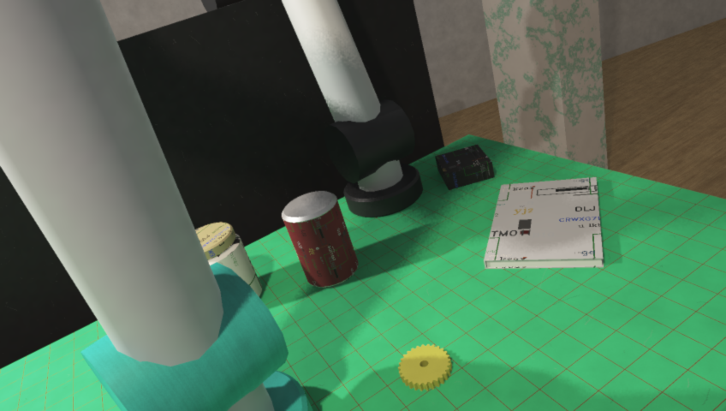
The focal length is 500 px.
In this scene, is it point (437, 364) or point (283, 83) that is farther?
point (283, 83)

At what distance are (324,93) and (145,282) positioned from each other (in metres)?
0.504

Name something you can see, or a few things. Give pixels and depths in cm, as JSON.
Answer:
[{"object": "can", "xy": [320, 239], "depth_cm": 62.3}, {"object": "box", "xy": [464, 167], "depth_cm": 79.7}, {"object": "gear", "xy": [425, 367], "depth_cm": 48.4}, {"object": "book", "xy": [546, 226], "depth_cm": 62.6}]

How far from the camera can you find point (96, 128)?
266mm

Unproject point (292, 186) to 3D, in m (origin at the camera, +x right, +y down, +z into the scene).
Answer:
(-0.135, -0.037, 0.961)

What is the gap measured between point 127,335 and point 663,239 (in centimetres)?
54.9

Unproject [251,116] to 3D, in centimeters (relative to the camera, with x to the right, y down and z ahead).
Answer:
(-19.7, -15.8, 88.5)

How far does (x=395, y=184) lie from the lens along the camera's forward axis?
79.8cm

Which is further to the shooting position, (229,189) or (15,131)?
(229,189)

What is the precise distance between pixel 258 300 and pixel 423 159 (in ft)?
1.967

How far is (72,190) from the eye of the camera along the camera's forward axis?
272 mm

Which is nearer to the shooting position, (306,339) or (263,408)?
(263,408)

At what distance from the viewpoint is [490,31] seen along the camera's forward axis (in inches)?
86.25

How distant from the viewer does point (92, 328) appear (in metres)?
0.734

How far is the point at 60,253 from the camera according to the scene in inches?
11.92

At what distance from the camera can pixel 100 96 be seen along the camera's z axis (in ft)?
0.867

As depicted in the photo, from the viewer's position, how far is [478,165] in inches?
31.14

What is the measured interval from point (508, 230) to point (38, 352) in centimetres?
67.9
